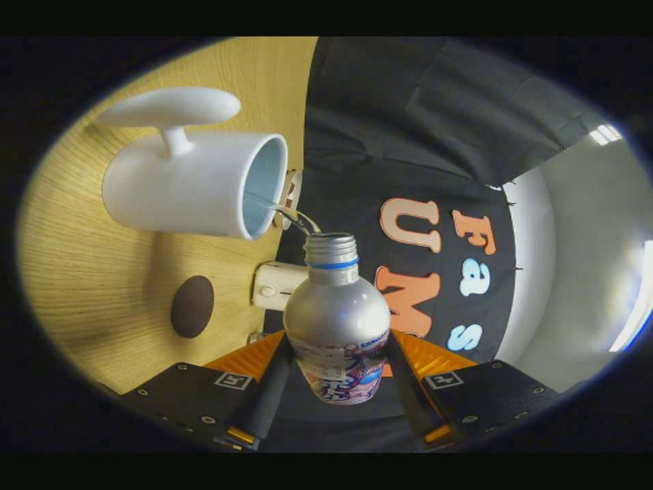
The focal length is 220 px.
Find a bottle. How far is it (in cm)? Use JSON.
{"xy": [338, 315], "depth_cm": 10.8}
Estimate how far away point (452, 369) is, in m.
0.08
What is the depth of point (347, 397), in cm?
12.5
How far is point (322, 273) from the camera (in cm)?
11.3
